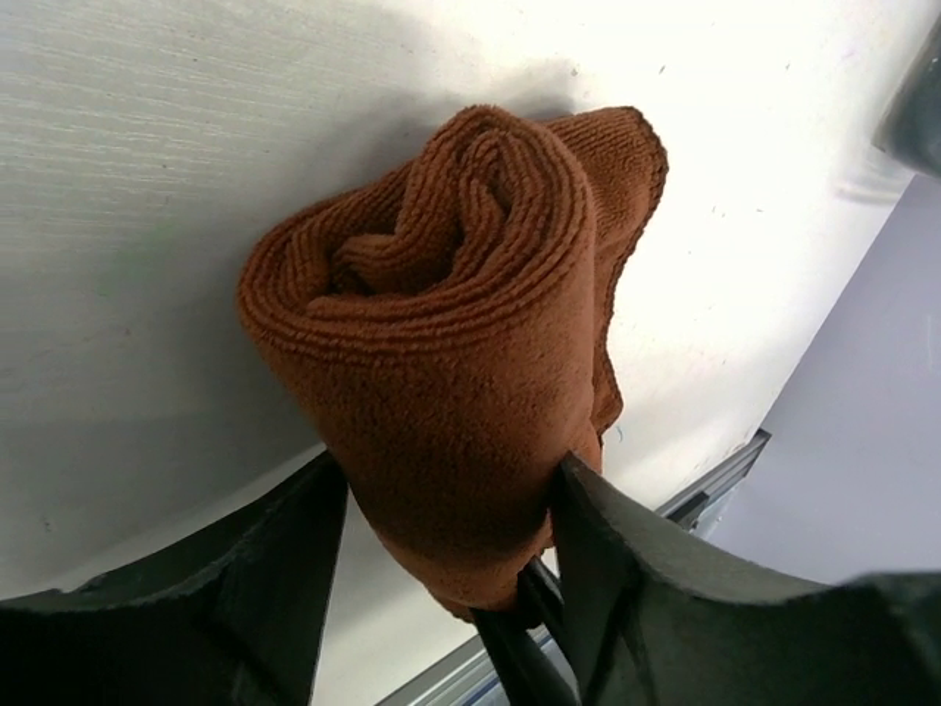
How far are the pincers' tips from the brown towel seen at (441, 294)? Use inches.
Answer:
2.6 in
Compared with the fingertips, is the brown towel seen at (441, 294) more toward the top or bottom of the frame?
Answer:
top
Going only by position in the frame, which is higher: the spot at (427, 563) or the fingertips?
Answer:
the fingertips
